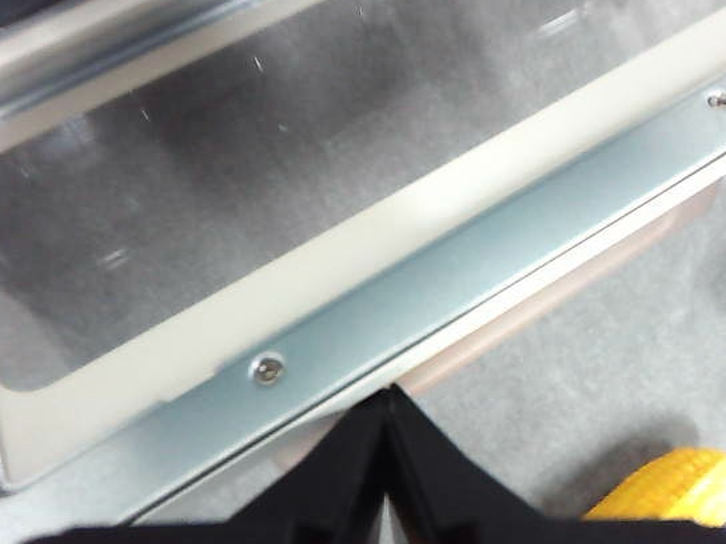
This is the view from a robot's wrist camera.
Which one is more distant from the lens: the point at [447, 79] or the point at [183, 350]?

the point at [447, 79]

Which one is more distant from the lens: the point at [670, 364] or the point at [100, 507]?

the point at [670, 364]

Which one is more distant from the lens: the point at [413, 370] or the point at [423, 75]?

the point at [423, 75]

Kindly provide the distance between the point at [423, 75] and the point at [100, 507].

20.7 cm

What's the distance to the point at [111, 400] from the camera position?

12.9 cm

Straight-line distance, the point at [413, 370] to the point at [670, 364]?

21.2 cm

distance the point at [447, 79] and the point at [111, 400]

19.0 cm

